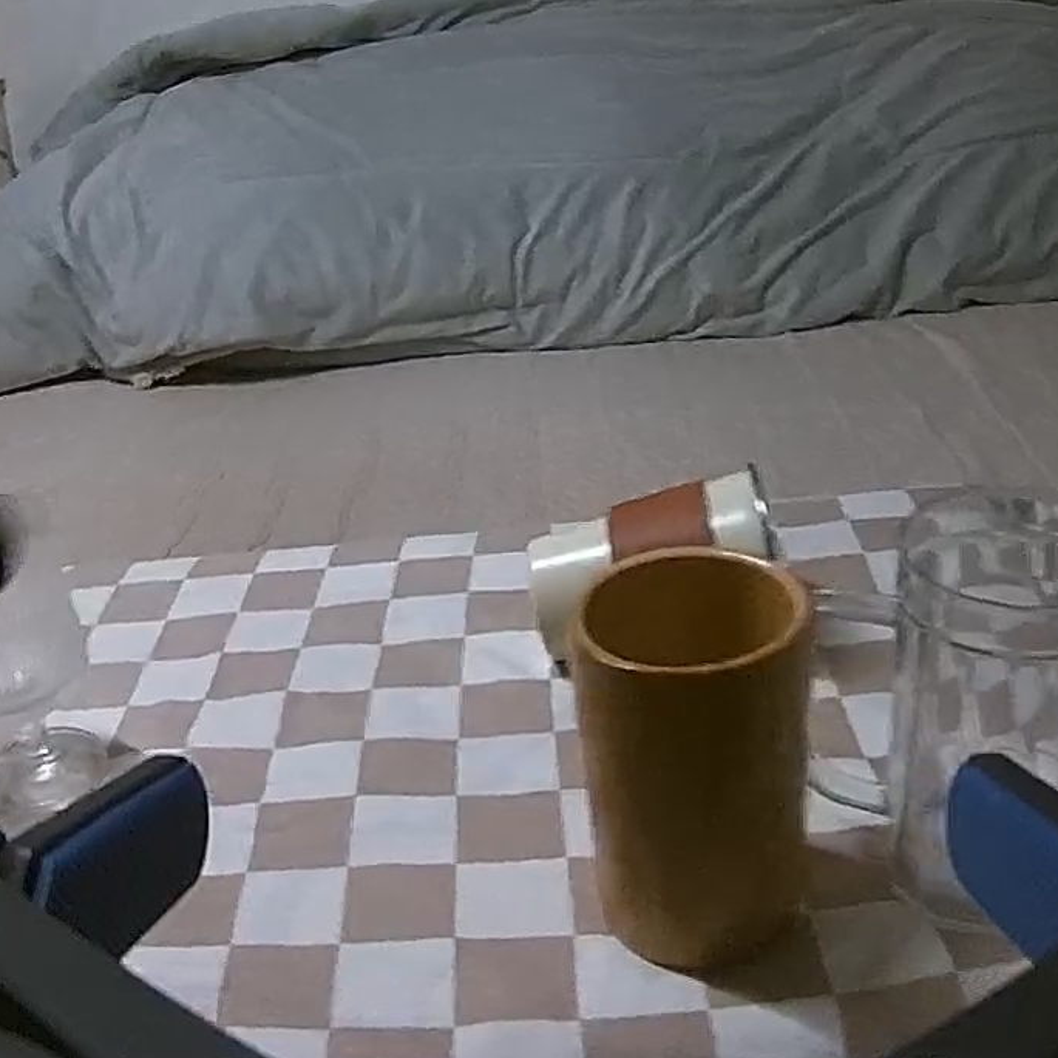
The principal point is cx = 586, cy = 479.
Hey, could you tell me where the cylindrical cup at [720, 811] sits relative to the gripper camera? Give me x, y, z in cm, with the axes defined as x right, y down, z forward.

(3.8, 9.5, 31.9)

